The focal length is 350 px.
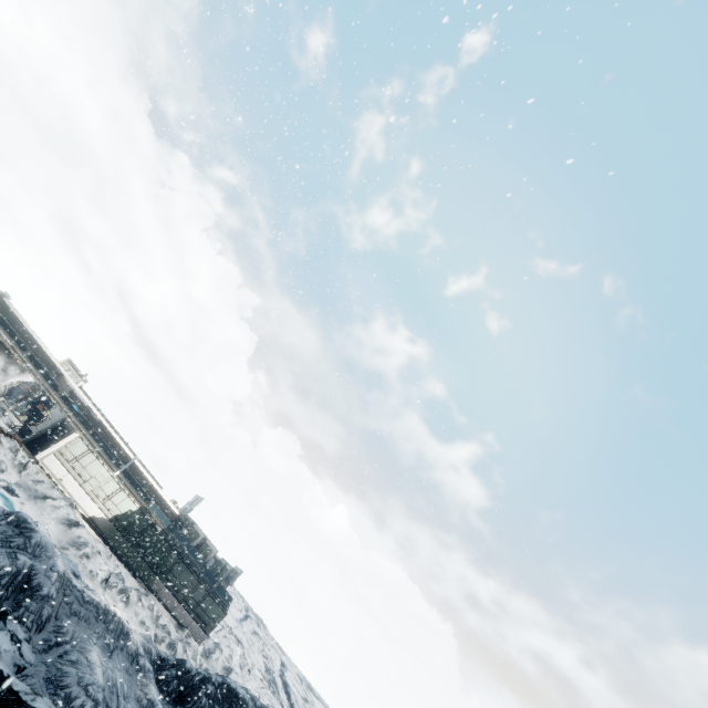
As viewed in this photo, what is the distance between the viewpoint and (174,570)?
1070 inches

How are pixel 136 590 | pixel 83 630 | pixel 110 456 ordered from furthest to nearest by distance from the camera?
pixel 110 456
pixel 136 590
pixel 83 630

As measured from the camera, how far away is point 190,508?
34.0 metres

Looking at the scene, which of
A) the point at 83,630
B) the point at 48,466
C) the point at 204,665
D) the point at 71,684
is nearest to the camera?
the point at 71,684

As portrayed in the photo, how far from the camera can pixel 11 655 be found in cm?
948

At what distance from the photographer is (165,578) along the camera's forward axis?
26.8 metres

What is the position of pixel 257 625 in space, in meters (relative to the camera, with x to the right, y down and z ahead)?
(-13.83, 38.81, 50.59)

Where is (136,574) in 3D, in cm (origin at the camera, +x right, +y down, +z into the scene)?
(-1588, 1612, 2586)

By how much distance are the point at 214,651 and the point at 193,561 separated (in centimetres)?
813

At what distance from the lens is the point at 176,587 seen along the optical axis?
27.0 metres

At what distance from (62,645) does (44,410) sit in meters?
27.9

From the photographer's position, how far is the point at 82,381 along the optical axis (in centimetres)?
3117

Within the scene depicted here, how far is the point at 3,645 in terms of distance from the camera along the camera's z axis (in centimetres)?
943

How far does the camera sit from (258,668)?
3816cm

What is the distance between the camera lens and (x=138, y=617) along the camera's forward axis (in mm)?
21875

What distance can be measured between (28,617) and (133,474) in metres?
20.0

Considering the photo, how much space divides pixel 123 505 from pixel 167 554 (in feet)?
16.8

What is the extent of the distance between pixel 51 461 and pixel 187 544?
37.7 ft

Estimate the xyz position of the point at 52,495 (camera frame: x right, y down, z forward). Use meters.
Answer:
(-18.92, 8.85, 22.22)

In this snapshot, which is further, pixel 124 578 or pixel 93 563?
pixel 124 578

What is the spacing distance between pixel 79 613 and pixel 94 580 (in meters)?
9.97

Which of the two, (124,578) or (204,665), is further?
(204,665)
